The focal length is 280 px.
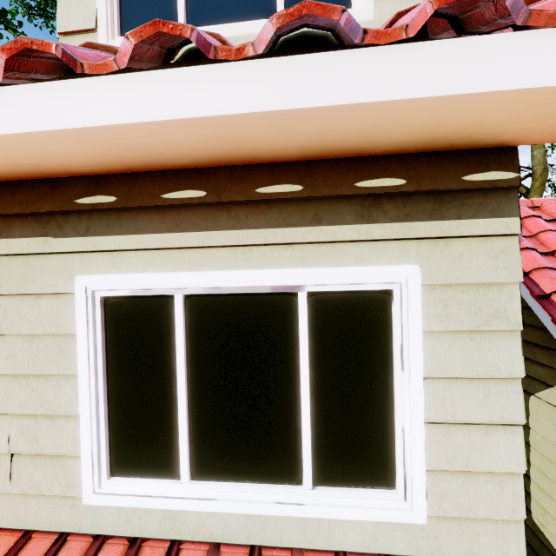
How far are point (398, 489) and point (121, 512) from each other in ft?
5.40

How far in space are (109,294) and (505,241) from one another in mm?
2257

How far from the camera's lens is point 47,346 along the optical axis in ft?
5.65

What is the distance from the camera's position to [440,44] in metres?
1.00

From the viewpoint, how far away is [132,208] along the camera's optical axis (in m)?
1.66

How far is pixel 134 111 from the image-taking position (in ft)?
3.68

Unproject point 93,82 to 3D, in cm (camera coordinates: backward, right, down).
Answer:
(-114, -76, -80)

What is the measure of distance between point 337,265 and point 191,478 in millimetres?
1557

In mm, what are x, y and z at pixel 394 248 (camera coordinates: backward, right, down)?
(-1512, 635, -163)

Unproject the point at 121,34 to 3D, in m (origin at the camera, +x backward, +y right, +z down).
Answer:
(-1.69, -0.95, -1.48)

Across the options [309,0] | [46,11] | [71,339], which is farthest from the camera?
[46,11]

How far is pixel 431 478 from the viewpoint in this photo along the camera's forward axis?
1.51 metres

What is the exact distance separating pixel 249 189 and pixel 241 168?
14 cm

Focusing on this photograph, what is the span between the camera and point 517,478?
4.82 feet

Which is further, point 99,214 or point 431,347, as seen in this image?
point 99,214

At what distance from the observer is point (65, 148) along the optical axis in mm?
1322

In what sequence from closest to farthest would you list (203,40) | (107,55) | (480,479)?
(203,40) → (107,55) → (480,479)

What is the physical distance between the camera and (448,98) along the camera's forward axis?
103cm

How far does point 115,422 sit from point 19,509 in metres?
0.83

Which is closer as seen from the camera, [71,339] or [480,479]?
[480,479]

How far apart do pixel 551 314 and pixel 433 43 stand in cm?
379

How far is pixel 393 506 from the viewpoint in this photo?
1.53m
